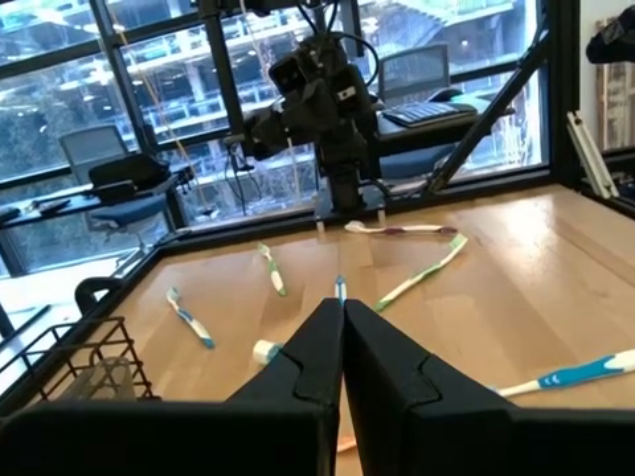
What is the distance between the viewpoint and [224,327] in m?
0.507

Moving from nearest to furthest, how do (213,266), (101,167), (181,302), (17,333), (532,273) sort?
(532,273) → (181,302) → (213,266) → (101,167) → (17,333)

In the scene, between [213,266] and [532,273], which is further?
[213,266]

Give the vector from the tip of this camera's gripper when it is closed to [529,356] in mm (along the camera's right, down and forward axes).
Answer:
(170, 78, 250)

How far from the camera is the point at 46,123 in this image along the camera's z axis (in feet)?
11.126

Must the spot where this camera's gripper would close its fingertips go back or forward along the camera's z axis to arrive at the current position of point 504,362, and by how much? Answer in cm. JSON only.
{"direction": "forward", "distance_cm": 24.7}

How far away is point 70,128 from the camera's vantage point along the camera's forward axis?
3408 mm

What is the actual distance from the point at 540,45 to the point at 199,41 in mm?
3109

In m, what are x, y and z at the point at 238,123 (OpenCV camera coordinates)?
(-0.233, -0.335, 1.250)

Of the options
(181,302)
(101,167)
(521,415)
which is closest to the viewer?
(521,415)

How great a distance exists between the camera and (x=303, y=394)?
0.197 feet

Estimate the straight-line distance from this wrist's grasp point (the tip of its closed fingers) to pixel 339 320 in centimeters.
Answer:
1.8

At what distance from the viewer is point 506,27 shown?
10.472 feet

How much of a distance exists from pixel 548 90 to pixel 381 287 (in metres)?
0.441

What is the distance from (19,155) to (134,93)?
1.145 meters

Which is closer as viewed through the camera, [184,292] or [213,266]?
[184,292]

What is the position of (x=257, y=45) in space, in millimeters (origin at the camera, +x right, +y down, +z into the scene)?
(-434, -1376, 3048)

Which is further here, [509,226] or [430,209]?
[430,209]

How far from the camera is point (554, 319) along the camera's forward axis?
1.307 ft

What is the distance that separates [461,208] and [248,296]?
1.261 feet

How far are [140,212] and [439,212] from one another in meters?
2.442

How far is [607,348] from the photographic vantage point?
350 millimetres

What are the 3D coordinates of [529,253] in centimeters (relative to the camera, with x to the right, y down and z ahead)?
(25.4, 1.8, 52.4)

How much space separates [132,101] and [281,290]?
335.7cm

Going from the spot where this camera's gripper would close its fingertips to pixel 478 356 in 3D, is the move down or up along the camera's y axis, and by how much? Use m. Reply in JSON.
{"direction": "down", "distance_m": 0.082}

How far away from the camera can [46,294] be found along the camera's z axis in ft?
10.660

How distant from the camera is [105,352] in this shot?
50.5 centimetres
